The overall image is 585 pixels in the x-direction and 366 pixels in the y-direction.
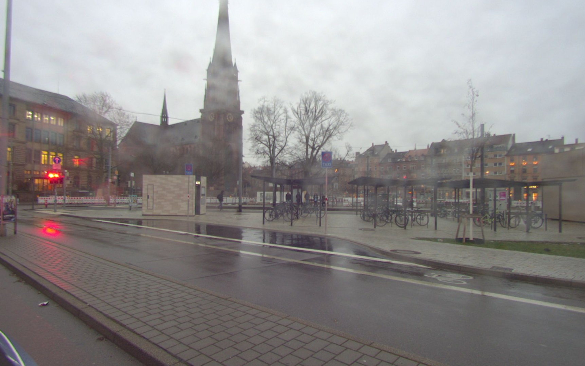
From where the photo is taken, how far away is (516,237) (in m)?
14.7

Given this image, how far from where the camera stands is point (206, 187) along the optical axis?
25.7m

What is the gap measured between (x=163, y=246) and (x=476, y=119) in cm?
1974

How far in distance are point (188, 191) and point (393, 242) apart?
15.6m

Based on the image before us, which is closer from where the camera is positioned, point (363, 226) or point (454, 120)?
point (454, 120)

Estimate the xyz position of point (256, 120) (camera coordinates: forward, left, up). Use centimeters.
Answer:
(6491, 689, 1163)

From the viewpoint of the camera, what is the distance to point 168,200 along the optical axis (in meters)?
23.1

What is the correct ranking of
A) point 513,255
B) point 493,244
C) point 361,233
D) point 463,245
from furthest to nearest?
point 361,233
point 493,244
point 463,245
point 513,255

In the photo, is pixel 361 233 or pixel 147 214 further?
pixel 147 214

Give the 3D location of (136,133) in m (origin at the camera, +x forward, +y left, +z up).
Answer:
(65.45, 30.70, 9.39)

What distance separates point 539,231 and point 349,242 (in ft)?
40.1

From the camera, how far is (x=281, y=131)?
6714 cm

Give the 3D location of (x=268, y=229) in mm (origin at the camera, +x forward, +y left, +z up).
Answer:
(15359, 1093, -2043)

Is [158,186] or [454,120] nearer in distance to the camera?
[454,120]

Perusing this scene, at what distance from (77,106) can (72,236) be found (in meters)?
64.7

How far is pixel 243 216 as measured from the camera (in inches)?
973

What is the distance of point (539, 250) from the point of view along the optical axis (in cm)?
1104

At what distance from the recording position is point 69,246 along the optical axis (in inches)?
358

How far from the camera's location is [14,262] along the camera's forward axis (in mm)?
6512

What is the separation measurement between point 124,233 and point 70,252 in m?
5.85

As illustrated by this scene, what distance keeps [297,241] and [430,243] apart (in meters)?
11.1

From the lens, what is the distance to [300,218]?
23.5 metres

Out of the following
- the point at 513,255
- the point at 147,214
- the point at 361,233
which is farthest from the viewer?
the point at 147,214
